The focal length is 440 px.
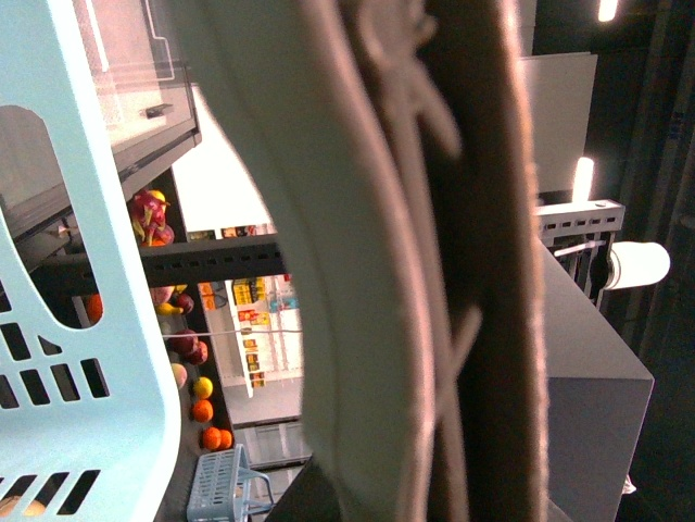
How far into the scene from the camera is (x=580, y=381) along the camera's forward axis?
25.2cm

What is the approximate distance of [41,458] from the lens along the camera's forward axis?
216 mm

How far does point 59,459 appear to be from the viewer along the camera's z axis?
0.702ft

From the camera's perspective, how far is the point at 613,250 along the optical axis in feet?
2.222

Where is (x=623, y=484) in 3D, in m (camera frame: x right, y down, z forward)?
(0.179, 0.141, 0.278)

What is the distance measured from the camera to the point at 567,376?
25.3cm

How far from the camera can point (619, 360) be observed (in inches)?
10.40

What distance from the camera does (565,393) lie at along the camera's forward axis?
25.6 centimetres

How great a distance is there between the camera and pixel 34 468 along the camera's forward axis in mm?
211

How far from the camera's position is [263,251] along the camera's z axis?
618mm
